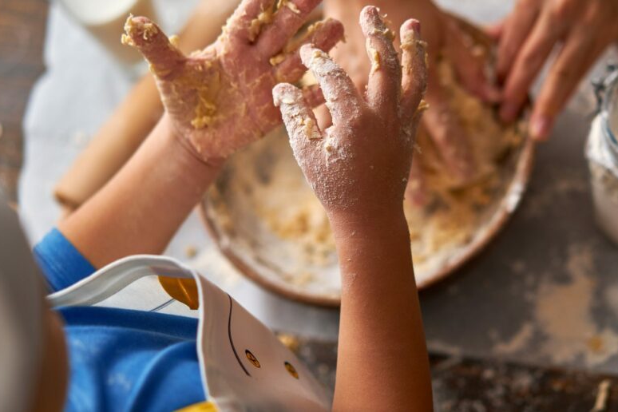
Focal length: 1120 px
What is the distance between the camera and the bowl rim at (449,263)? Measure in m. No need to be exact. 0.80m.
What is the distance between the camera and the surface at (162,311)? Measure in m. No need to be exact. 0.65m.
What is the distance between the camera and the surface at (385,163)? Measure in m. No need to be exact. 0.63m.
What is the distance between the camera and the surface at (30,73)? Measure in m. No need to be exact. 0.99m.
